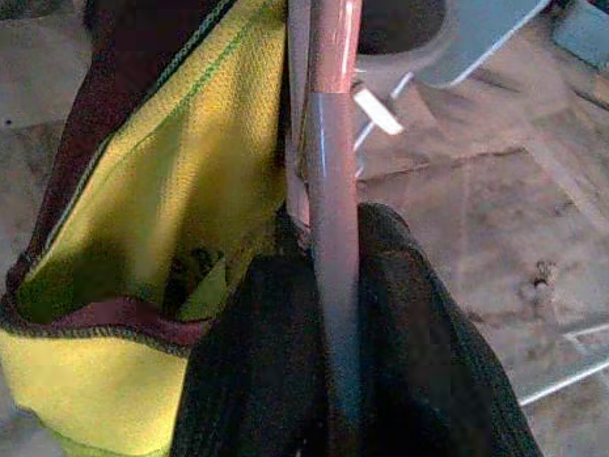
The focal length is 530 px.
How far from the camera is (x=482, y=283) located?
43.40 inches

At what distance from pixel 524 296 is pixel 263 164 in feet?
3.682

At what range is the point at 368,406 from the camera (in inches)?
2.62

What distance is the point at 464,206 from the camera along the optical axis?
3.930ft

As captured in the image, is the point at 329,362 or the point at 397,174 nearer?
the point at 329,362

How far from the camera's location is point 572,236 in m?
1.277

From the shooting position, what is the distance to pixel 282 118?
10.3cm

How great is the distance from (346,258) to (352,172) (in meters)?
0.012

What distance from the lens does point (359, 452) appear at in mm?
68

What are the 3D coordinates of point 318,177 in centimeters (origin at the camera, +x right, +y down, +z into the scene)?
(0.2, -0.7, 7.3)

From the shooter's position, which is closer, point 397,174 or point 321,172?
point 321,172

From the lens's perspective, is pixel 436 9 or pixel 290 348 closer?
pixel 290 348

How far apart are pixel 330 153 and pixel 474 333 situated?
0.029 metres

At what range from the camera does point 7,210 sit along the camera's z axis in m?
0.838

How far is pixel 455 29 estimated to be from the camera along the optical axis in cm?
48.7

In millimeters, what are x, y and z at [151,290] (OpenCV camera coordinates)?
(-37, 15, 129)

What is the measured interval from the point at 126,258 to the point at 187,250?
0.57 inches
